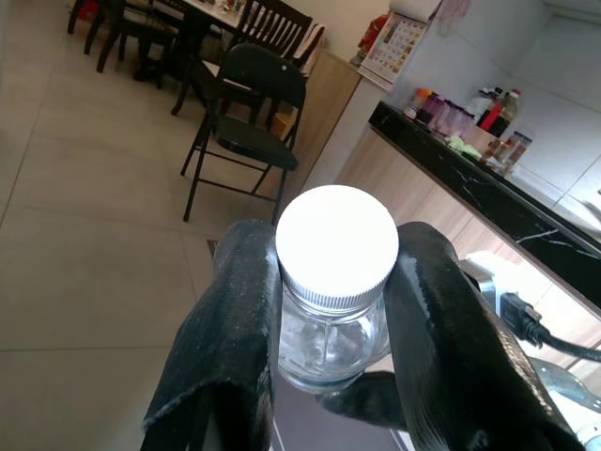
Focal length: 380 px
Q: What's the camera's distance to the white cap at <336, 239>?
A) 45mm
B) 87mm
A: B
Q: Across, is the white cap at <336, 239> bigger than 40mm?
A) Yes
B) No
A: B
